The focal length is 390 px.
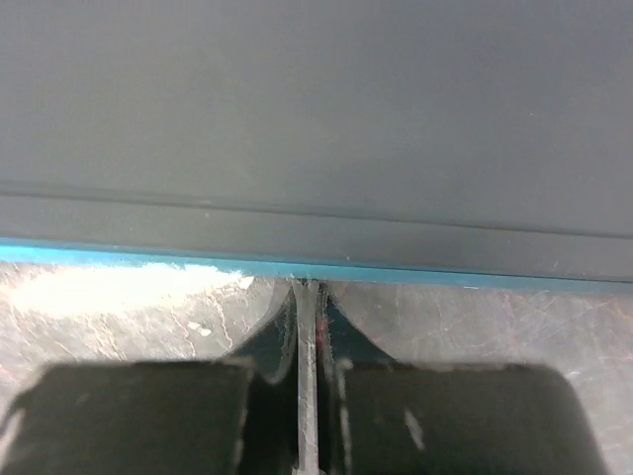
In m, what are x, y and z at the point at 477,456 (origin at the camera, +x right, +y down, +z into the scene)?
(0.013, 0.017, 0.030)

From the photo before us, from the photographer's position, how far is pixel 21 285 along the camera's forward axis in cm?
15.9

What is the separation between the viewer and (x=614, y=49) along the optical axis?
0.421 feet

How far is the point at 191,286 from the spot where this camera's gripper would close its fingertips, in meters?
0.053

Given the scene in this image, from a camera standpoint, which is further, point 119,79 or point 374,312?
point 374,312

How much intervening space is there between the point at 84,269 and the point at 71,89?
0.251 feet

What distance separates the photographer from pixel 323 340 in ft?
0.297

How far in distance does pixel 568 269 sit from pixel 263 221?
0.110 m

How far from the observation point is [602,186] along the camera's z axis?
0.443ft

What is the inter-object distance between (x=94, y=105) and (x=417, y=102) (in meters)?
0.101

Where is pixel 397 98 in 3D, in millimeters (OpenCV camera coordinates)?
(27, -45, 124)

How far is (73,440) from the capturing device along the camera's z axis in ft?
0.100

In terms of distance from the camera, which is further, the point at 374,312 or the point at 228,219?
the point at 374,312

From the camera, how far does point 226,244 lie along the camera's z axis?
4.92 inches

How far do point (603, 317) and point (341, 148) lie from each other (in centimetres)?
15.9

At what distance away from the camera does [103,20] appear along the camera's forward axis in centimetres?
11.4

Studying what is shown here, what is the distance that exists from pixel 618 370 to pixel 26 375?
10.79 inches

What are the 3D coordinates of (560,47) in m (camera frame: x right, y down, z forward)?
(0.081, -0.063, 0.126)

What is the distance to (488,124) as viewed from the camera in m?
0.128

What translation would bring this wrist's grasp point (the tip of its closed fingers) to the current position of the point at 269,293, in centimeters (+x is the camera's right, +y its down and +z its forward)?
(-1.8, 0.3, 2.0)

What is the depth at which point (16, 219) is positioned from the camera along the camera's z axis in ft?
0.386

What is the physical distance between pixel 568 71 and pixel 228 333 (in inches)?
6.37

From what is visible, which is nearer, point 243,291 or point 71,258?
point 71,258

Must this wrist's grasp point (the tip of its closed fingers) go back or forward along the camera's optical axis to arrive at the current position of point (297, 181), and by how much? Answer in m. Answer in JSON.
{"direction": "back", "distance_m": 0.024}

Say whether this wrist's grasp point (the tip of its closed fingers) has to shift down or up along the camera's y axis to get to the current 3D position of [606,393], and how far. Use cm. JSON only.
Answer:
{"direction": "down", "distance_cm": 5.6}
